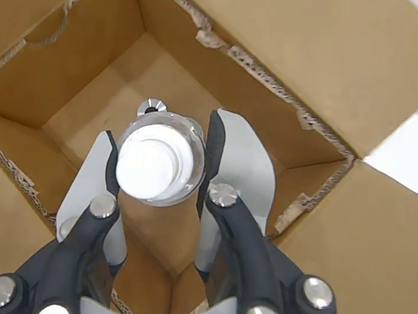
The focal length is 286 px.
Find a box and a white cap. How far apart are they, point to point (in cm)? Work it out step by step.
Box: pixel (215, 4), depth: about 26.8 cm
White cap: pixel (157, 164), depth: about 9.1 cm
Offset in the image plane: about 13.0 cm
Depth offset = 26.8 - 9.1 = 17.7 cm
Total distance = sqrt(offset in the image plane^2 + depth offset^2) = sqrt(13.0^2 + 17.7^2) = 22.0 cm
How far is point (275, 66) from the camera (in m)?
0.26
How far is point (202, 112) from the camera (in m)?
0.41
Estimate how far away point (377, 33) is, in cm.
23.7
